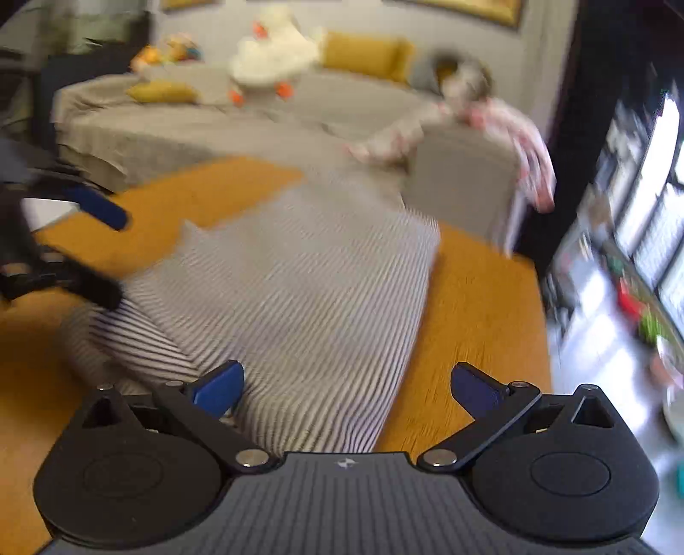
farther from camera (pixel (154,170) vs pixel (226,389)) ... Pixel (154,170)
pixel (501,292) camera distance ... 0.332m
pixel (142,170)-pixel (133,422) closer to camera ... Pixel (133,422)
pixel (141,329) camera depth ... 0.142m
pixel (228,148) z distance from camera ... 0.856m
